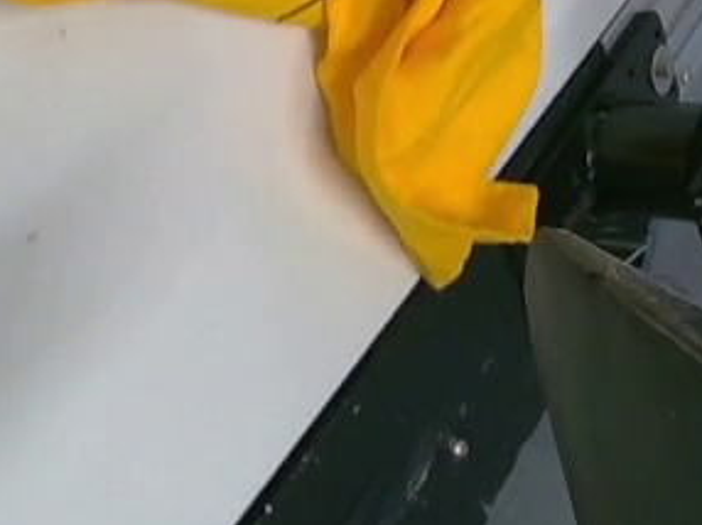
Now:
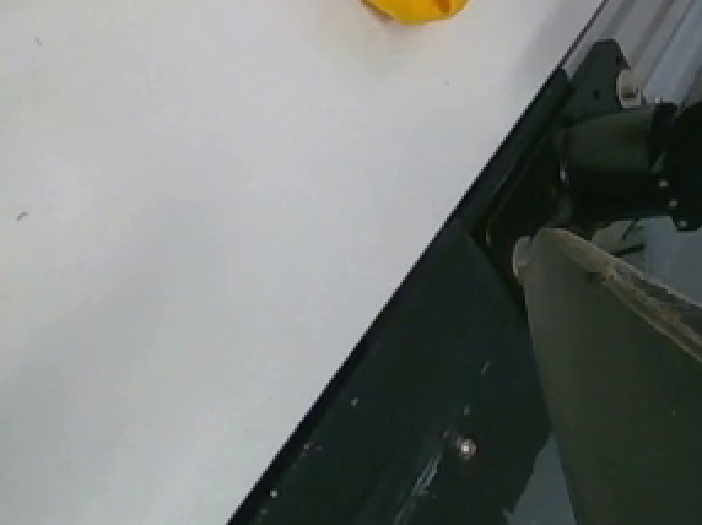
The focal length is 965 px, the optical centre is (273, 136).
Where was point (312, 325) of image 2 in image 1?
[324, 334]
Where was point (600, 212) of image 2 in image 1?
[622, 207]
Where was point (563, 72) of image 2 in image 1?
[601, 47]
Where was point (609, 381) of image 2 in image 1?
on the gripper
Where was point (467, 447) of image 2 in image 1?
[460, 448]
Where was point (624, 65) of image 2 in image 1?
[662, 38]
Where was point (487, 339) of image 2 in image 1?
[490, 336]
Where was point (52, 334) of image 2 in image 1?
[57, 368]
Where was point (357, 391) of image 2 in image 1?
[359, 399]
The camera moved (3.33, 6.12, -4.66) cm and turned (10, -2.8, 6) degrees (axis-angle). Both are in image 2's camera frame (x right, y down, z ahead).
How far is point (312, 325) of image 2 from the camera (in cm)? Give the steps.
Same point in image 1: (324, 334)
Lens distortion: small
Corrected for the turn = (324, 334) rotated by (-10, 2.8, -6) degrees = (406, 509)
Disparity in y = 509 - 325 = 184 px
Pixels from centre = 509 - 136 = 373 px
Depth = (focal length · move down - pixels from centre · move ahead) / disparity = (965 · 6.12 - 373 · (-4.66)) / 184 = (5905.8 - (-1738.18)) / 184 = 7643.98 / 184 = 41.5 cm
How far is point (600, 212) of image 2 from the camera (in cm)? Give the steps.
Same point in image 1: (622, 207)
Lens distortion: small
Corrected for the turn = (622, 207) rotated by (-10, 2.8, -6) degrees = (701, 341)
Disparity in y = 341 - 212 = 129 px
Pixels from centre = 341 - 136 = 205 px
Depth = (focal length · move down - pixels from centre · move ahead) / disparity = (965 · 6.12 - 205 · (-4.66)) / 129 = (5905.8 - (-955.3)) / 129 = 6861.1 / 129 = 53.2 cm
